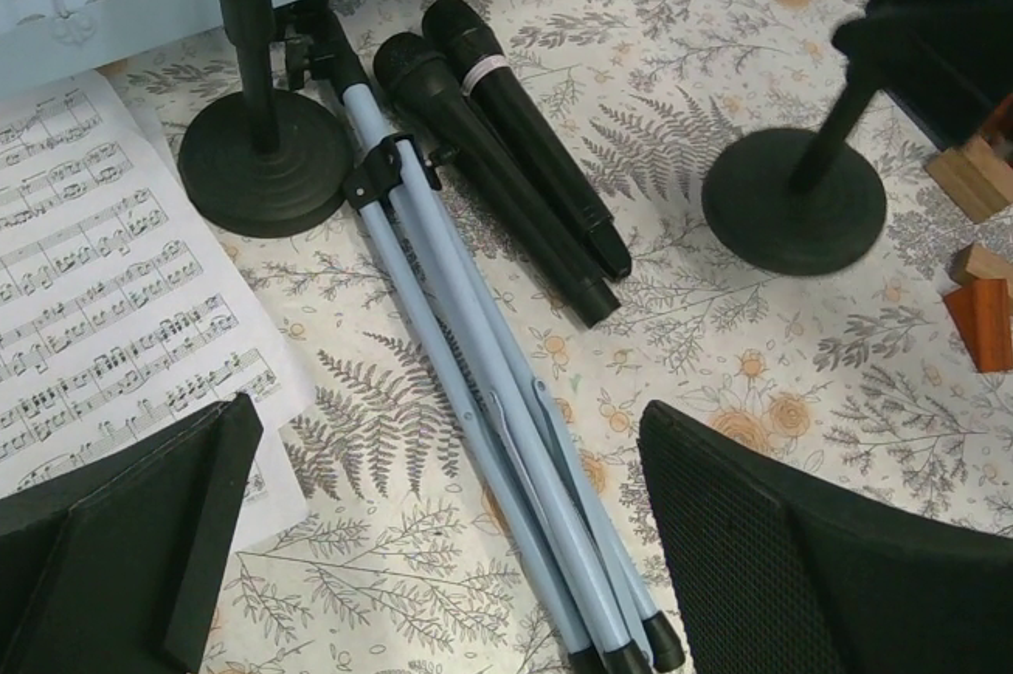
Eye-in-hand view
Question: To set a cup down right next to the paper at <30, 315>, which side of the image should it go on, right or left?
Answer: left

Question: Which direction of camera yaw, right or left, would bring the orange block at <981, 301> closer to the middle of the image?
Answer: right

Question: After a pan to centre the paper at <30, 315> that stops halfway, on which side of centre does the paper at <30, 315> remain, right or left?
Answer: left

